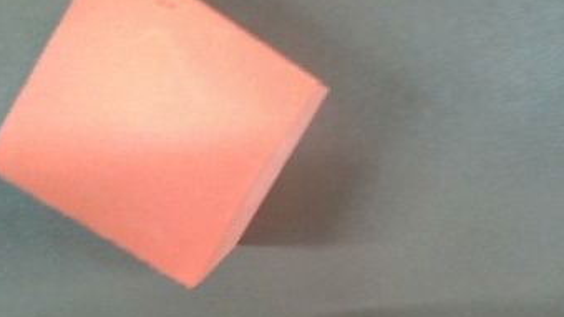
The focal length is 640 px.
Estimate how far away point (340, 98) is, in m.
0.212
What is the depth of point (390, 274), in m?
0.223
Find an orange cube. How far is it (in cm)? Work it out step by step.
Position in the image: (156, 120)
Opposite edges: (89, 226), (217, 14)
Apparent span = √((217 − 89)² + (226 − 14)²) = 248 px
Real span ≈ 6.0 cm
Depth = focal length × real span ÷ apparent span = 640 × 6.0 ÷ 248 = 15.5 cm
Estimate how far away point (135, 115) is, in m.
0.153
